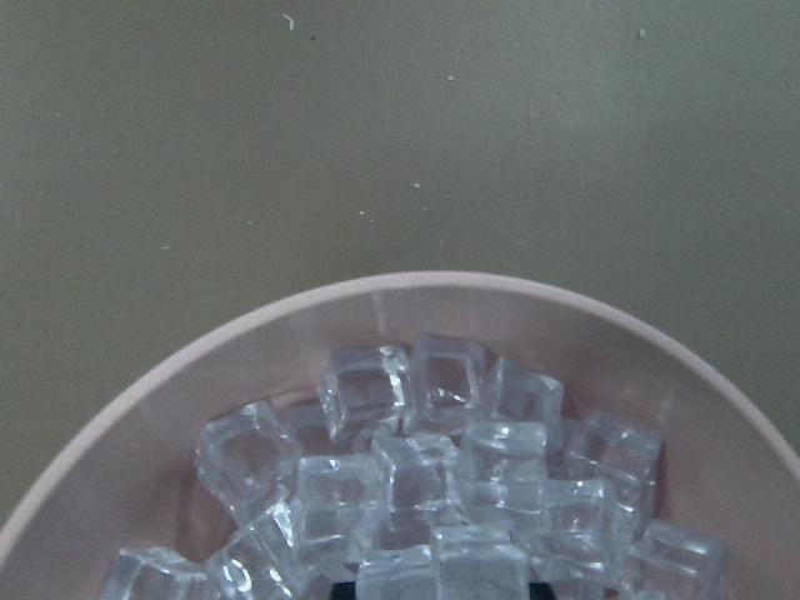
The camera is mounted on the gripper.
Gust hitting the pink bowl at (120,486) on its centre-facing side: would it move left or right in the photo?

left

Suppose you stand behind the camera facing the same way. Which shoulder, left or right, is the ice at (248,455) closer to?

left

